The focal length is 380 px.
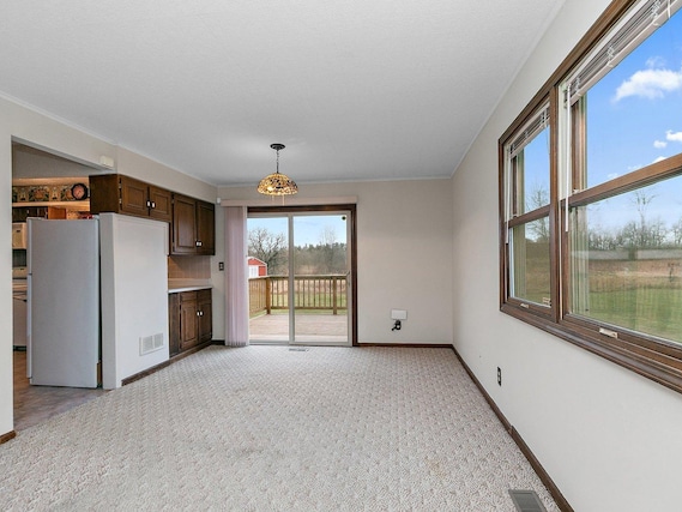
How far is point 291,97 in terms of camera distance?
2867 mm

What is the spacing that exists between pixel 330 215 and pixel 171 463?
156 inches

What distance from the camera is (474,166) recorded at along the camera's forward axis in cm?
389

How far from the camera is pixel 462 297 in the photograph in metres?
4.63

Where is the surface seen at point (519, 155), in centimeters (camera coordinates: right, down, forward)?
(126, -71, 264)

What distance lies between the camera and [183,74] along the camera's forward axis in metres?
2.53

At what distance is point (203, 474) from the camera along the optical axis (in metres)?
2.27

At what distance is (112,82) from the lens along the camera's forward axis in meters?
2.64

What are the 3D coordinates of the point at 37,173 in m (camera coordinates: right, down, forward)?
(-3.18, -0.87, 4.13)

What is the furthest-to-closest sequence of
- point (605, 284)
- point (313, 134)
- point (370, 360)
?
point (370, 360)
point (313, 134)
point (605, 284)

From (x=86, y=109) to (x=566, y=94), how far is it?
3401 millimetres

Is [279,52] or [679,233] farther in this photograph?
[279,52]

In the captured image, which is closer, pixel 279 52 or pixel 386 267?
pixel 279 52

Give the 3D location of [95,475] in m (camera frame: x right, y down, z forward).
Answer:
(-1.44, 1.29, 2.30)

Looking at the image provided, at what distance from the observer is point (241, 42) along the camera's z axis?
7.06 feet

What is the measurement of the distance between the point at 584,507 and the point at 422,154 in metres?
3.56

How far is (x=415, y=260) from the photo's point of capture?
551 cm

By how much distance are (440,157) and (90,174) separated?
3804 mm

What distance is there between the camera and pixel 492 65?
2392mm

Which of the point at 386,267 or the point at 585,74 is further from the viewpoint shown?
the point at 386,267

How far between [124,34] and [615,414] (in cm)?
289

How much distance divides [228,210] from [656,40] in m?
5.37

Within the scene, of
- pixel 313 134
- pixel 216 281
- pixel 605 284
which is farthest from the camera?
pixel 216 281
